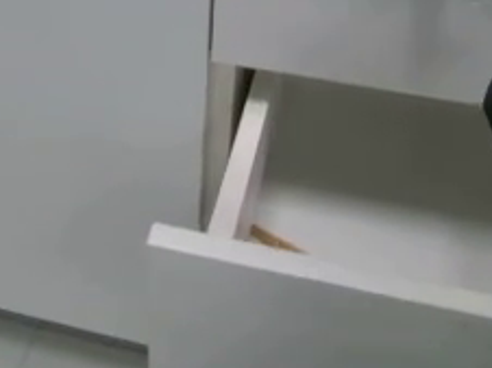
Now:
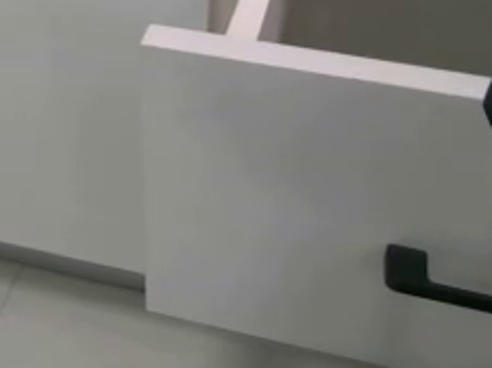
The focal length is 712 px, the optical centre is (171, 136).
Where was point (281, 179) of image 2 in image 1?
[260, 339]
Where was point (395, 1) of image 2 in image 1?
[366, 118]
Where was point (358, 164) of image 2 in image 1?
[318, 335]
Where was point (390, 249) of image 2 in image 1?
out of view
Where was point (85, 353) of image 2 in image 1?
out of view
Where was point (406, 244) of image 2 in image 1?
out of view
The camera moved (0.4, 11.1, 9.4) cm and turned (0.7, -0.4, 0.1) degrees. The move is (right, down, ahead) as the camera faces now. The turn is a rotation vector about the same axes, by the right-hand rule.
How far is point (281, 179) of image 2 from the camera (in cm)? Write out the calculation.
In image 1: (260, 339)
Lens distortion: small
Without the rotation = (260, 339) rotated by (-0.7, 0.4, -0.1) degrees = (266, 348)
Parallax in y = 348 - 179 = 169 px
Pixels from centre = 348 - 136 = 212 px
Depth = (focal length * move down - pixels from centre * move ahead) / parallax = (712 * 11.1 - 212 * 9.4) / 169 = (7903.2 - 1992.8) / 169 = 5910.4 / 169 = 35.0 cm
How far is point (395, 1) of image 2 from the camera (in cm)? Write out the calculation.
In image 1: (366, 118)
Lens distortion: small
Without the rotation = (366, 118) rotated by (-0.7, 0.4, -0.1) degrees = (371, 126)
Parallax in y = 126 - 1 = 125 px
Pixels from centre = 126 - 136 = -10 px
Depth = (focal length * move down - pixels from centre * move ahead) / parallax = (712 * 11.1 - (-10) * 9.4) / 125 = (7903.2 - (-94)) / 125 = 7997.2 / 125 = 64.0 cm
